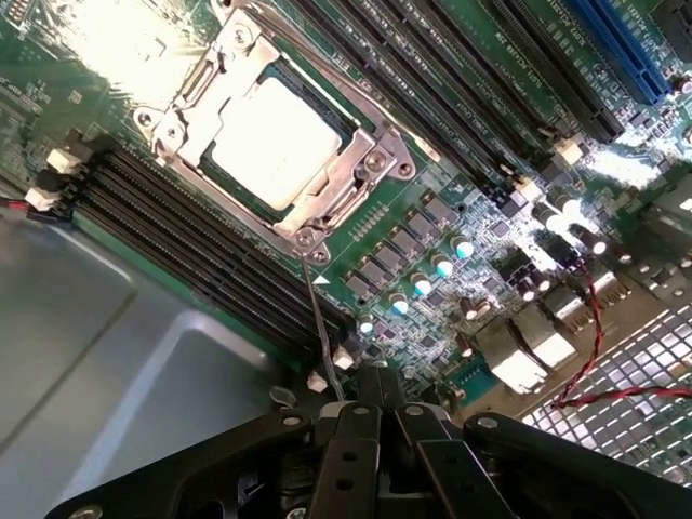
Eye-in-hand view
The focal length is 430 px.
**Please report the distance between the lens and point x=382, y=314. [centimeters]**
22.0 cm, roughly.

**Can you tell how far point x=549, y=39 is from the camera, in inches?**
Around 6.1 in.

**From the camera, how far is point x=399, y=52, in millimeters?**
160 mm, roughly.

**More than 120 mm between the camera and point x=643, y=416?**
Yes.

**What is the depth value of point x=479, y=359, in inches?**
Maybe 9.1 in.

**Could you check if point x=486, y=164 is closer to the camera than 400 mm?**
Yes.

